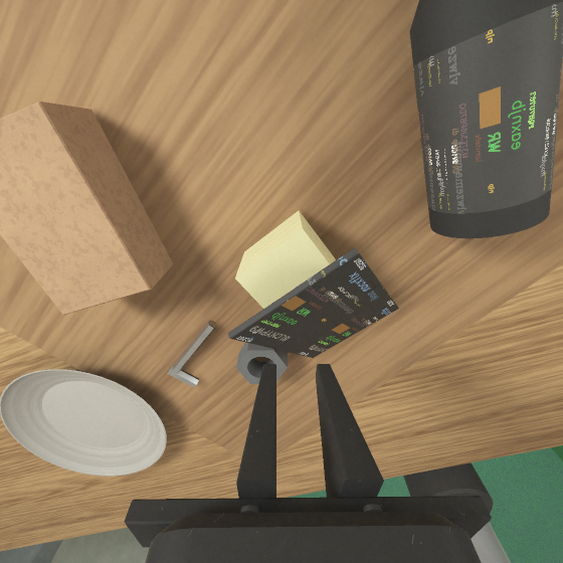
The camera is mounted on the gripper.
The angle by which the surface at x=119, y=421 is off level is 0 deg.
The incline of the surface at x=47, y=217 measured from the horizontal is 0 deg.
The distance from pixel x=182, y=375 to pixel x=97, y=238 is 6.0 in.
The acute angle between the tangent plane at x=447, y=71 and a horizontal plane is 56 deg.
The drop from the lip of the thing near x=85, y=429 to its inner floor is 0.6 in.
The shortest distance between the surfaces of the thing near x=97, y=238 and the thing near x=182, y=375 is 2.2 in.
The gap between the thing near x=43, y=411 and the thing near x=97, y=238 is 3.2 in.
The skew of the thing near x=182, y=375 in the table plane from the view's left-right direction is 52 deg.
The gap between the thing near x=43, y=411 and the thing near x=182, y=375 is 1.3 in.
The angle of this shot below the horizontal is 63 deg.
